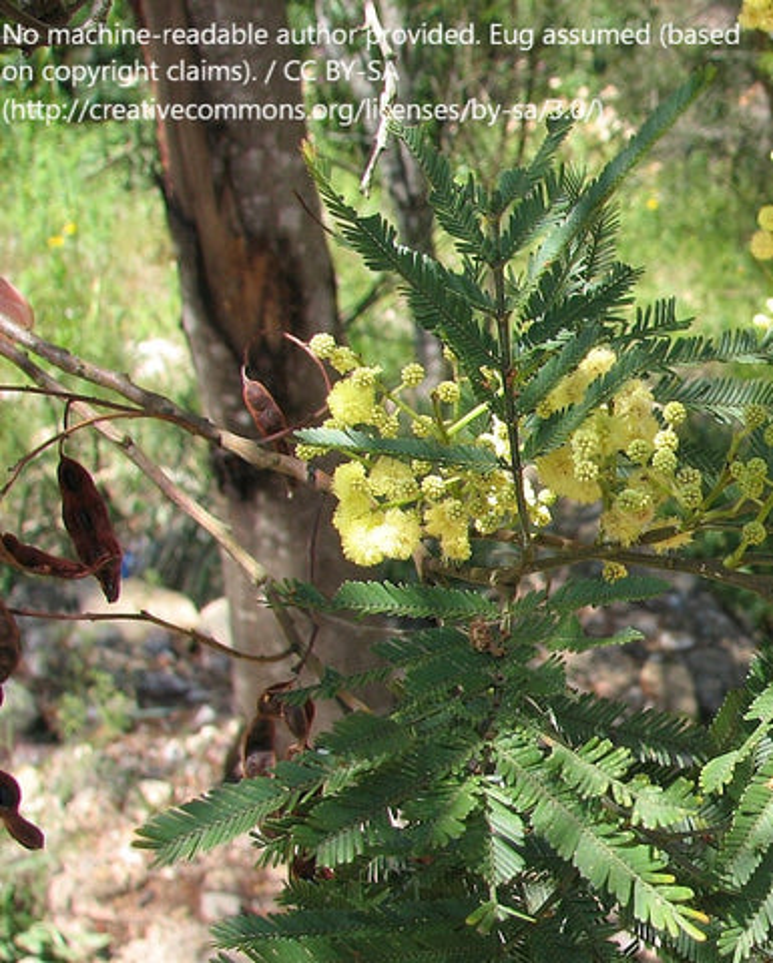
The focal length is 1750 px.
Judging from the image, the green leaflet at (400,448) is about 4 cm long.
In the real world, the longest dimension of the curled seed pod at (89,526) is about 3 cm.
In the real world, the longest dimension of the twig at (155,622) is about 6 cm.
Edge to edge, the curled seed pod at (89,526) spans 1 cm.
When the curled seed pod at (89,526) and the yellow pompom flower cluster at (412,486) are compared by distance to the camera, the closer is the yellow pompom flower cluster.
The longest measurement of the yellow pompom flower cluster at (412,486) is around 5 cm.
